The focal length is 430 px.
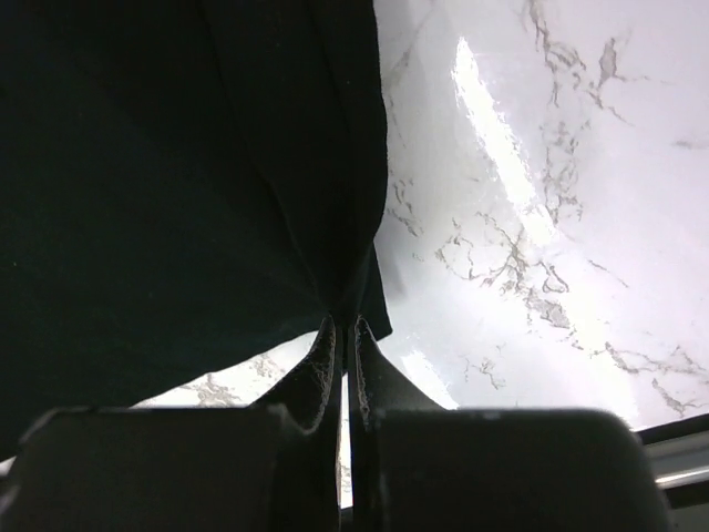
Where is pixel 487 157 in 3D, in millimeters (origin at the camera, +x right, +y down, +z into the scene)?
(48, -38, 152)

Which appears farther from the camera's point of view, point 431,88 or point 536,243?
point 536,243

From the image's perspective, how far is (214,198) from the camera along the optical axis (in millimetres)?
162

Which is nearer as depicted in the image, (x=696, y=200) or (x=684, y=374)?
(x=696, y=200)

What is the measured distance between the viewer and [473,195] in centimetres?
15.9

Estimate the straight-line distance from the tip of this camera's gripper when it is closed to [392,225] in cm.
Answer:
4.5

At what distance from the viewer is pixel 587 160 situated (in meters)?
0.148

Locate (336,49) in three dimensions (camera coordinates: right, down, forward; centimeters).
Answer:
(-0.5, -6.8, 13.5)

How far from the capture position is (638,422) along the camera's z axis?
0.209 meters

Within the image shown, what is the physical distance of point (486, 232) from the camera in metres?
0.166

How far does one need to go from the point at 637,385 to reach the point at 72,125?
0.257m

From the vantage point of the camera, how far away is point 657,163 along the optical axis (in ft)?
0.480

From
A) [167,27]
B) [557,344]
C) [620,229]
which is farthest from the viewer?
[557,344]

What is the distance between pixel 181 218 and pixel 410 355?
0.382ft

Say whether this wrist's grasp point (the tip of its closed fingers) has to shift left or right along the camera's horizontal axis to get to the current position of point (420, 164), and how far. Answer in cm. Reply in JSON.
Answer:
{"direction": "right", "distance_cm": 2.6}

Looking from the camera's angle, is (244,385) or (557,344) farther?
(244,385)

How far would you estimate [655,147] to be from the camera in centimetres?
14.4

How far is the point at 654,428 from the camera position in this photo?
209mm

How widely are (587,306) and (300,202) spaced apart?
0.125 metres

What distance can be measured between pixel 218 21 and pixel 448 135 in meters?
0.082

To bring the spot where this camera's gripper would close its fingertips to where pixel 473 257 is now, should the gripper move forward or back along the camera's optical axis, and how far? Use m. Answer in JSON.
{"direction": "forward", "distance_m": 0.023}

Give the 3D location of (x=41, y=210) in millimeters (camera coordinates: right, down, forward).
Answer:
(-127, -23, 174)

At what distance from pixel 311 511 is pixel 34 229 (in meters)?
0.184

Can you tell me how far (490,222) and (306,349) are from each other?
10.3 cm

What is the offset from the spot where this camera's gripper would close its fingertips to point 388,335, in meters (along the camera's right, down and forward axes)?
(0.018, 0.009, 0.043)

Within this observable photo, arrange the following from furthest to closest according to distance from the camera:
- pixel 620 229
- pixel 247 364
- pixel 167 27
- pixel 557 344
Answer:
1. pixel 247 364
2. pixel 557 344
3. pixel 620 229
4. pixel 167 27

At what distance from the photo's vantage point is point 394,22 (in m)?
0.133
